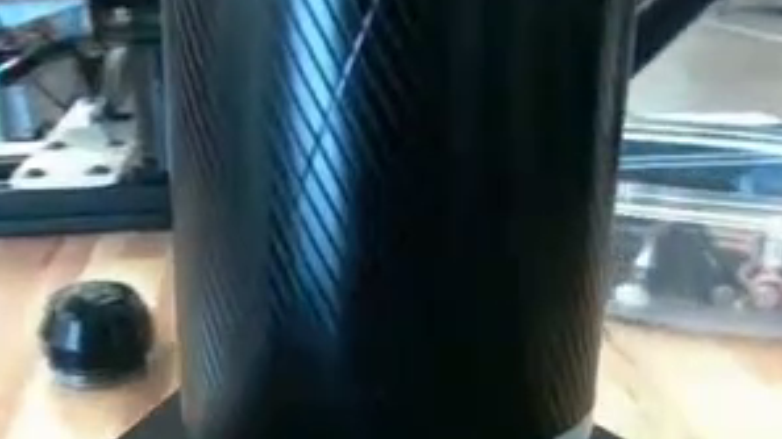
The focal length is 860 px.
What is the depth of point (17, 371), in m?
0.276
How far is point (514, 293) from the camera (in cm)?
6.4
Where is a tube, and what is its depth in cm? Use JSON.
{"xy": [385, 140], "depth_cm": 5.9}
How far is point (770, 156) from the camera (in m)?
0.323
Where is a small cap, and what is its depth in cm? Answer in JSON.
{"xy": [96, 329], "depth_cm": 26.3}
